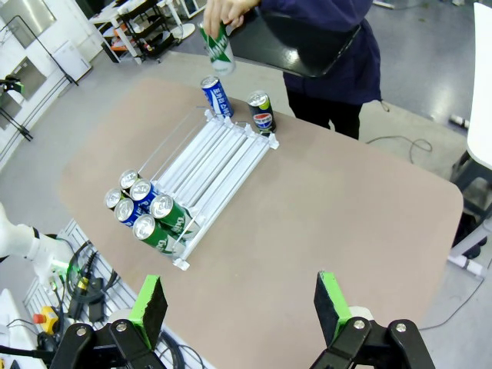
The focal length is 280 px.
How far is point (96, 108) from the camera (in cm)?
268.9
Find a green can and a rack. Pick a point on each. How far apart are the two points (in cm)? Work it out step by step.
Green can: at (166, 211), depth ~ 51.3 cm
Rack: at (209, 155), depth ~ 72.5 cm
Offset in the image plane ~ 14.1 cm
Depth offset = 72.5 - 51.3 = 21.2 cm
Straight-line distance = sqrt(offset in the image plane**2 + depth offset**2) = sqrt(14.1**2 + 21.2**2) = 25.5 cm
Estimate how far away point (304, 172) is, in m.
0.633
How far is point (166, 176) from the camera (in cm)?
73.3
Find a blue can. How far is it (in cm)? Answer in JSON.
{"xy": [212, 88], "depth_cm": 68.0}
